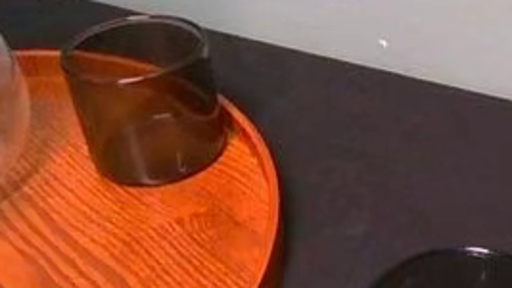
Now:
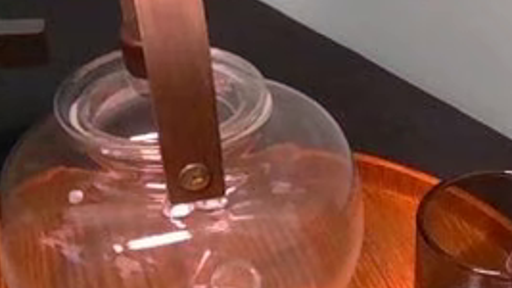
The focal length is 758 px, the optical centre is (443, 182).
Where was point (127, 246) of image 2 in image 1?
out of view
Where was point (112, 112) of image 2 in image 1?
out of view
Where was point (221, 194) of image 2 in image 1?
out of view
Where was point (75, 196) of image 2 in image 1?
out of view
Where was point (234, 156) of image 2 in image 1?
out of view
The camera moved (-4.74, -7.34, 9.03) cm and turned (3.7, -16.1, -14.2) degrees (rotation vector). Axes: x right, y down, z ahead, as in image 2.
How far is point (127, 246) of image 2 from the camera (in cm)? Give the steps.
Same point in image 1: out of view, so can't triangulate
Depth ≈ 25.9 cm
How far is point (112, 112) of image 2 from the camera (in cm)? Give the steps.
Same point in image 1: out of view, so can't triangulate
Depth ≈ 27.5 cm
